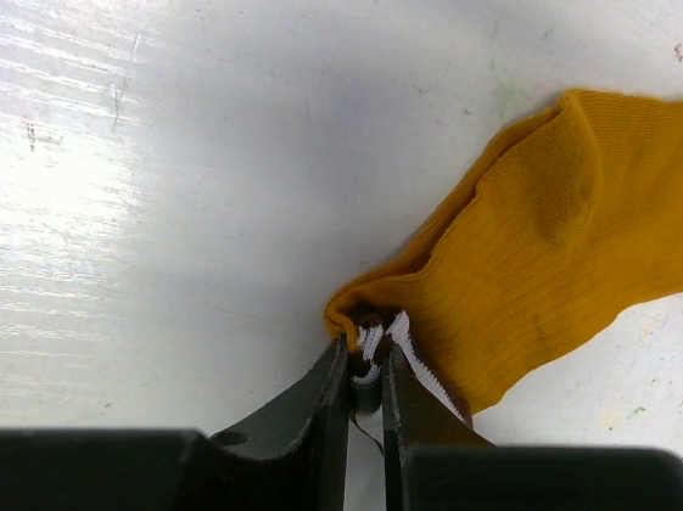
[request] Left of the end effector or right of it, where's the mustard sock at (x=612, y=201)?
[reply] Right.
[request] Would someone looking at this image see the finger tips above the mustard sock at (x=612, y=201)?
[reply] No.
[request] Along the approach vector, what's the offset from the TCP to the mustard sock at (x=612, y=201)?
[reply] 5.0 cm.
